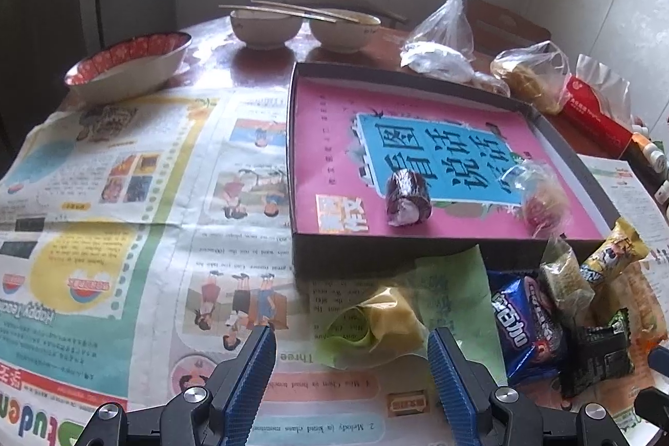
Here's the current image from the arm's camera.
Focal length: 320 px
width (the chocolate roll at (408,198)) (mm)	27
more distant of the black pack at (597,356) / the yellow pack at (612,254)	yellow pack
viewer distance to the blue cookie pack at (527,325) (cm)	14.2
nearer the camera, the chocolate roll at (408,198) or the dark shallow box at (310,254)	dark shallow box
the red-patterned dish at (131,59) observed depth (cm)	29.9
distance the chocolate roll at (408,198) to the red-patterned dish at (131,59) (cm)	43.5
